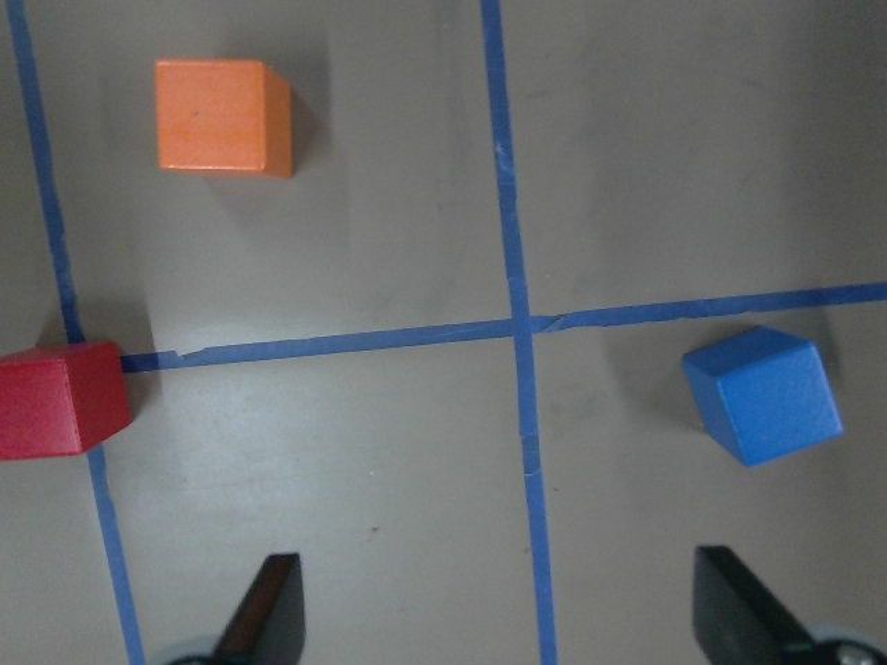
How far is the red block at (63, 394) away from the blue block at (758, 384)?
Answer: around 33.2 centimetres
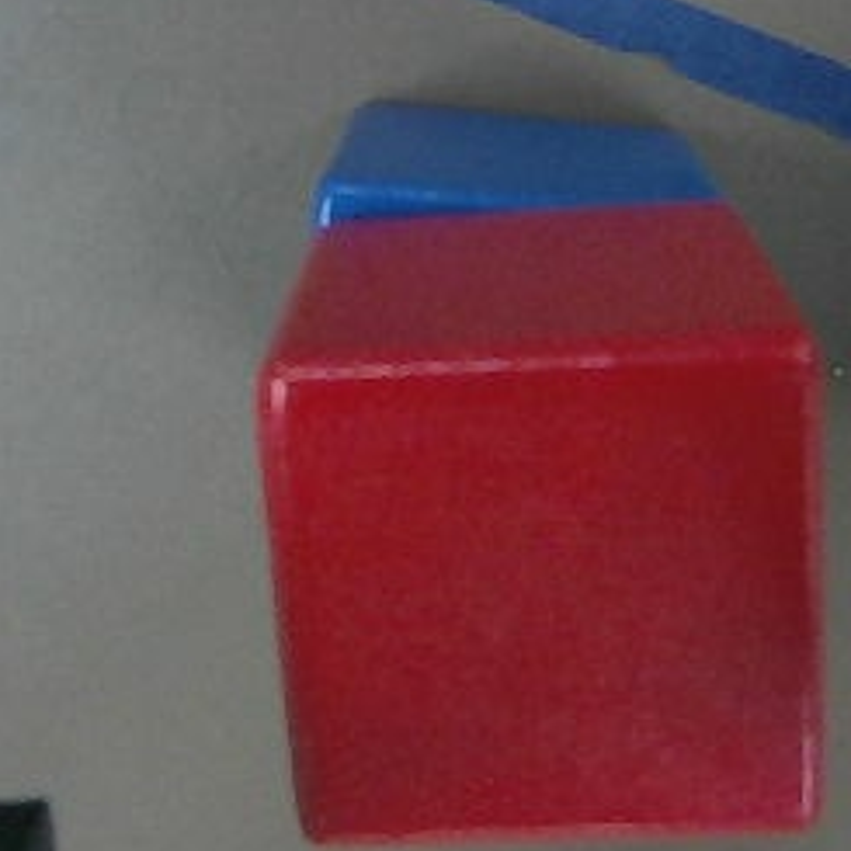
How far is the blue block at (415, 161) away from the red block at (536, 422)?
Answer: around 6.5 centimetres
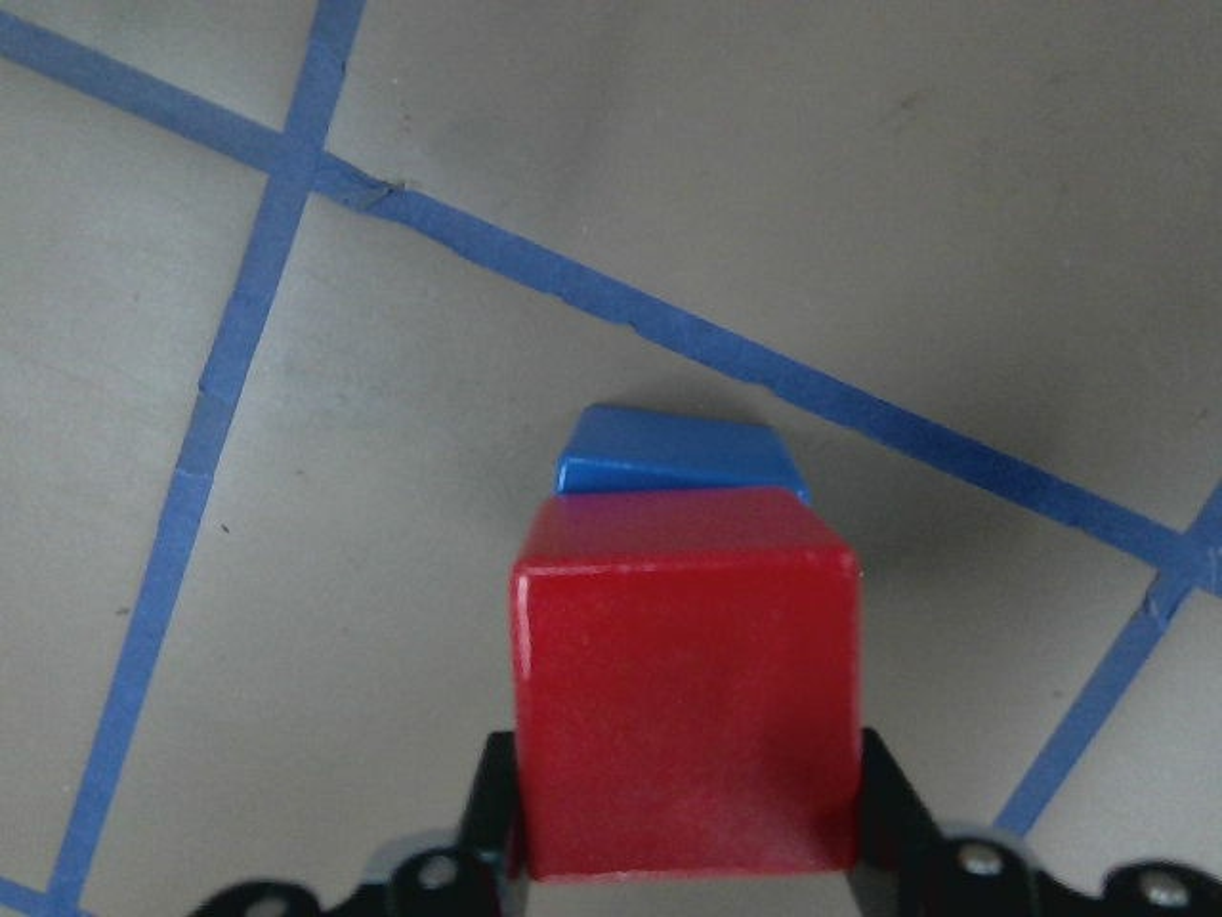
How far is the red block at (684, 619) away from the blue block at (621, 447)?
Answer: around 6.1 centimetres
